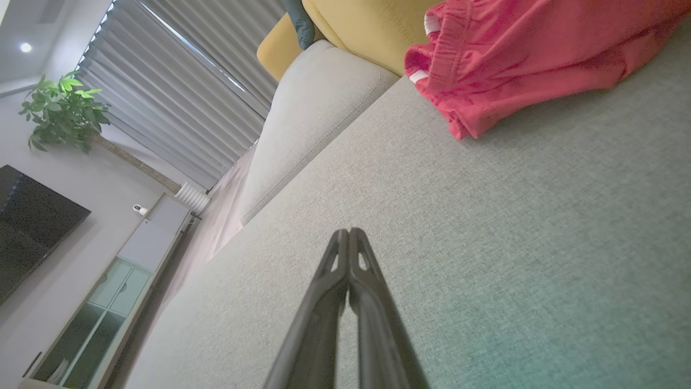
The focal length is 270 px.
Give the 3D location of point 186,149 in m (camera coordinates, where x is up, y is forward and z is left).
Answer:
(0.974, 3.824, 2.314)

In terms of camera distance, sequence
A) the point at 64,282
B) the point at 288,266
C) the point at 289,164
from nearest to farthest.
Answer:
1. the point at 288,266
2. the point at 289,164
3. the point at 64,282

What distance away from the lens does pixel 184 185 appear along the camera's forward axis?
10.902 feet

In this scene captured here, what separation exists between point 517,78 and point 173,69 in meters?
4.174

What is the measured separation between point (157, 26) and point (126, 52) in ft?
1.679

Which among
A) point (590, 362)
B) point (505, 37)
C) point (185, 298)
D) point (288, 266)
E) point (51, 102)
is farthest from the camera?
point (51, 102)

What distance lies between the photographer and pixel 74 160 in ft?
8.797

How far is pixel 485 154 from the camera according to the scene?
0.180m

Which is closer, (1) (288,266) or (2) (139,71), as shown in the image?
(1) (288,266)

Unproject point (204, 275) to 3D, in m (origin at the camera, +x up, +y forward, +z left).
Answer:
(-0.106, 0.473, 0.252)

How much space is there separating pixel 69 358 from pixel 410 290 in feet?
8.399

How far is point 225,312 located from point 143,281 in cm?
250.2

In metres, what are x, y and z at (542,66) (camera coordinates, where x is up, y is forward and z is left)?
(0.087, 0.150, -0.114)

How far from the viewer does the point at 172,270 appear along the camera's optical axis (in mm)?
2631

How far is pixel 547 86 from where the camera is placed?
15.3 cm

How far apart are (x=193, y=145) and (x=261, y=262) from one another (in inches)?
165.30

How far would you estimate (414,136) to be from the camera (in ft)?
0.810

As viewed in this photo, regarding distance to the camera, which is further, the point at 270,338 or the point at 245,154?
the point at 245,154

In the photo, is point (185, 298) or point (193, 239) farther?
point (193, 239)

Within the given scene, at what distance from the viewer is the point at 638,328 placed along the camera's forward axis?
0.312 ft

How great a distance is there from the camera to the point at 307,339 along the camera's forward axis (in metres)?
0.062

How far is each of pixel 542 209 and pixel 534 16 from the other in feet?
0.340

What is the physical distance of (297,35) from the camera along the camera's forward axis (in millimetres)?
2350
